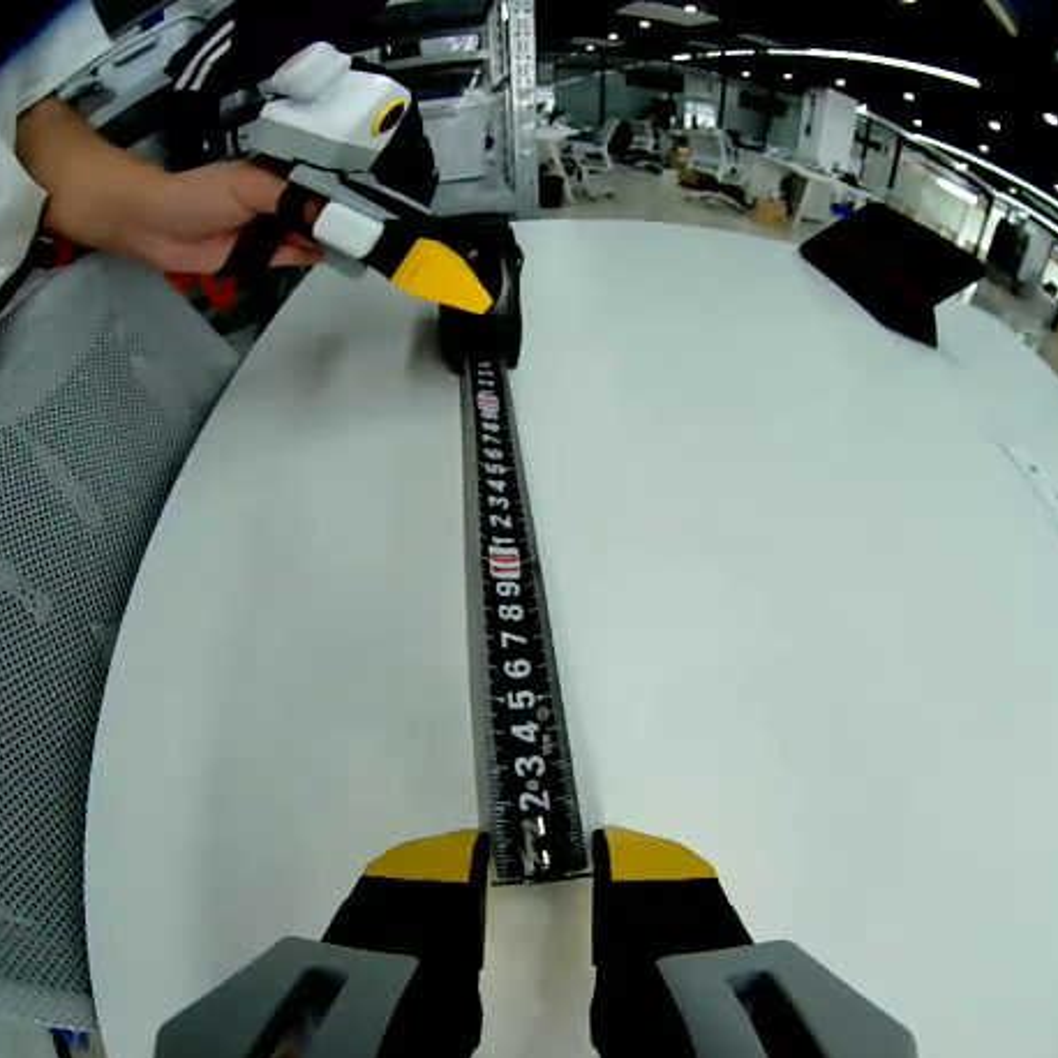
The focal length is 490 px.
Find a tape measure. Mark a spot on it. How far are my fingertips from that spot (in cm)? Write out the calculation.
Where the fingertips would meet: pixel (555, 808), depth ~ 12.5 cm
Tape measure: pixel (530, 807), depth ~ 11.8 cm
Ahead = object depth - fingertip depth = 11.8 - 12.5 = -0.7 cm
Right of the fingertips ~ -0.7 cm
Down from the fingertips ~ -0.4 cm
Total distance = sqrt(ahead**2 + right**2 + down**2) = sqrt((-0.7)**2 + (-0.7)**2 + (-0.4)**2) = 1.1 cm
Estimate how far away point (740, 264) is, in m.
0.389
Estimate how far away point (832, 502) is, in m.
0.202
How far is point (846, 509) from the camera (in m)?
0.200
